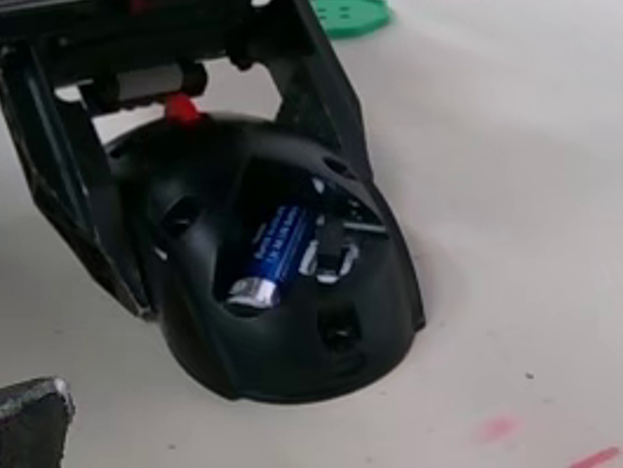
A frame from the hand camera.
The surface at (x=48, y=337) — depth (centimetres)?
Estimated at 21.5 centimetres.
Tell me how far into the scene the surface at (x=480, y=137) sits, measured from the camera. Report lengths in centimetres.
About 28.8 centimetres.
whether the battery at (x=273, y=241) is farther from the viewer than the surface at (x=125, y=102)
no
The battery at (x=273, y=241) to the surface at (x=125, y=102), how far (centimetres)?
About 8.3 centimetres apart.
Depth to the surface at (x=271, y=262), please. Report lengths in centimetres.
Looks like 20.1 centimetres.
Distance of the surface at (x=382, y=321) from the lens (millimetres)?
That's 199 millimetres.
